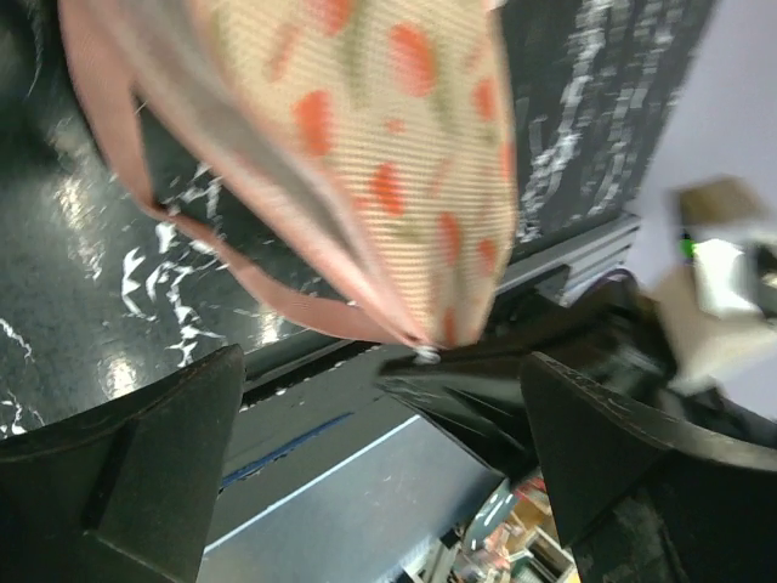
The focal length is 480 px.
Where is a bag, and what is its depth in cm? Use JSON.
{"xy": [355, 118], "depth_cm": 17.5}
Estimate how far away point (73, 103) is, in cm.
16.8
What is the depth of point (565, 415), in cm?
11.1
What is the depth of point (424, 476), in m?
0.585
